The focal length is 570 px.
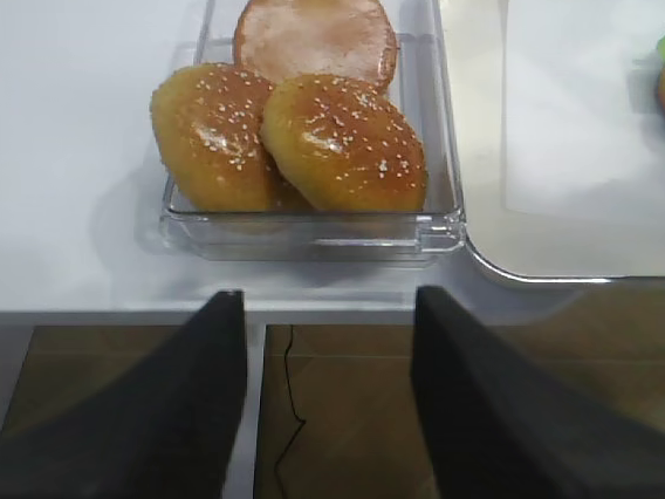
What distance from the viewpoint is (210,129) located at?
0.863 feet

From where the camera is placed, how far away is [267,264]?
0.293 m

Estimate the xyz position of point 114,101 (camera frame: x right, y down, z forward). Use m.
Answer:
(-0.140, -0.095, 0.363)

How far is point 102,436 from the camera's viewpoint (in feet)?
0.212

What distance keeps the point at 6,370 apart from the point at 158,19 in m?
0.883

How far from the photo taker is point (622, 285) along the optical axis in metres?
0.273

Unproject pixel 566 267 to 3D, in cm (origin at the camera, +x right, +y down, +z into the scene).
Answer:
(11.7, 0.9, 29.3)

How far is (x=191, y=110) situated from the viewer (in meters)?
0.265

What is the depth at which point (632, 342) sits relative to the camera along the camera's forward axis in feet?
3.609

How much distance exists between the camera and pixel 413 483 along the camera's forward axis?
0.965 meters

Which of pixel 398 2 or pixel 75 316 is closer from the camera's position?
pixel 75 316

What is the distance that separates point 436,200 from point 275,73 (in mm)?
125

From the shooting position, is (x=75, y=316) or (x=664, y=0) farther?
(x=664, y=0)

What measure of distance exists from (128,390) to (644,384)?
1161 mm

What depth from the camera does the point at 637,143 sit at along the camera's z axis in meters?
0.338

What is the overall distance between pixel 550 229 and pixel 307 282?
0.434ft

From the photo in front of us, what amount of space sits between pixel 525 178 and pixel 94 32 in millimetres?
309

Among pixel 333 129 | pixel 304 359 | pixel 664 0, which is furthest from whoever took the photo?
pixel 304 359

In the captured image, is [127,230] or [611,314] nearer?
[127,230]

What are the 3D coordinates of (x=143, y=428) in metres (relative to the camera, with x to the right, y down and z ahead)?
(-0.022, 0.020, 0.067)

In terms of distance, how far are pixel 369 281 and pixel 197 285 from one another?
0.283 feet

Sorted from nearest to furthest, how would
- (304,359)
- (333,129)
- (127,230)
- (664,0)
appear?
(333,129) → (127,230) → (664,0) → (304,359)

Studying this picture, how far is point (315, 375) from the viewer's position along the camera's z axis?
1.073 metres
